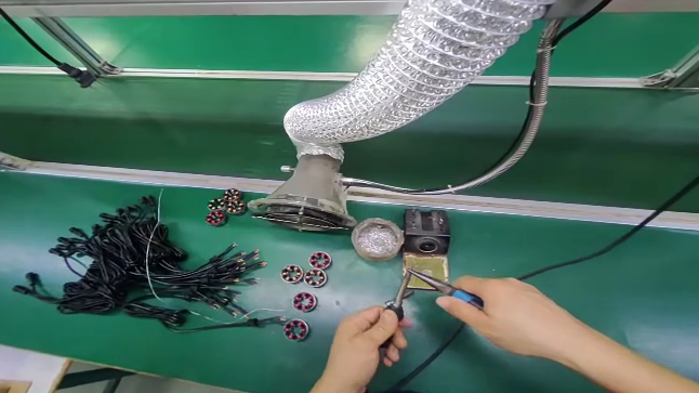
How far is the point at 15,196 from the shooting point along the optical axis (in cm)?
78.9

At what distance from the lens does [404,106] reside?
0.993ft

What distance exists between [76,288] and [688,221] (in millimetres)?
1093

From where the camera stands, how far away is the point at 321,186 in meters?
0.571

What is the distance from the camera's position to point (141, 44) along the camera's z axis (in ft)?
3.282

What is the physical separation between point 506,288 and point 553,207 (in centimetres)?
35.9

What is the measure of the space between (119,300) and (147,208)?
0.216 meters

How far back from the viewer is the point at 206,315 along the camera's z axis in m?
0.598

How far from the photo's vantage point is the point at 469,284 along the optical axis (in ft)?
1.267

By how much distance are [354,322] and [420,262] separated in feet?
0.694

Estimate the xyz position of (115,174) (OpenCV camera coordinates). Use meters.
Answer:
(-0.550, -0.073, 0.794)

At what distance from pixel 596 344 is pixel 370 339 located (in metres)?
0.197

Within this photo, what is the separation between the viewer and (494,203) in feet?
2.102

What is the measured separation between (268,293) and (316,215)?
0.211 meters

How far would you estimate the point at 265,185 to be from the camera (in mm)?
724

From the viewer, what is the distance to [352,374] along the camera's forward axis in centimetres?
37.9

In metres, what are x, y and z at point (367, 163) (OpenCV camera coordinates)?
(0.059, -0.149, 1.126)

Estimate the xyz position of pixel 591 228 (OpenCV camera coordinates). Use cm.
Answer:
(43.5, 7.1, 65.0)
